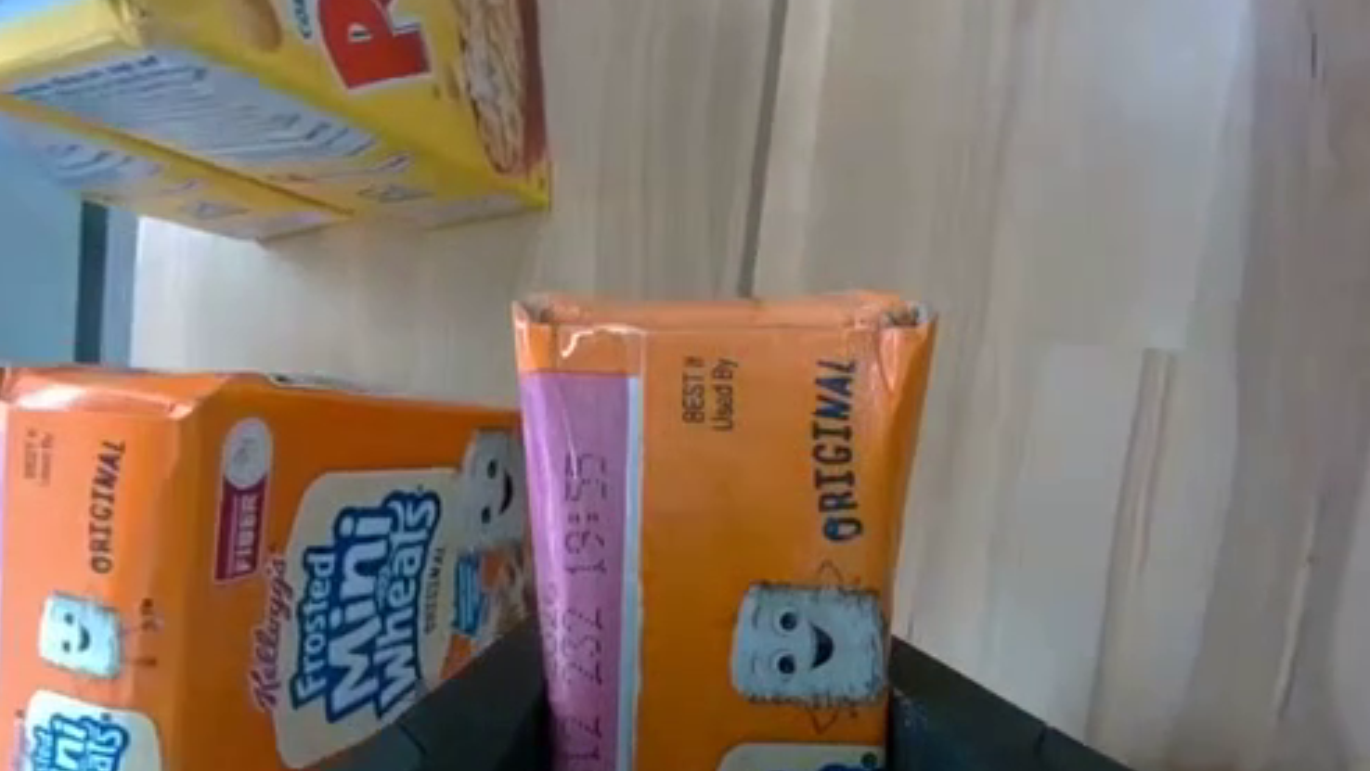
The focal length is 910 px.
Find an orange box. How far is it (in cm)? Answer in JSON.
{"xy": [725, 630], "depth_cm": 7.8}
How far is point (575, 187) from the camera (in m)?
0.23
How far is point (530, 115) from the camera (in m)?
0.22
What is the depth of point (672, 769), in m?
0.08
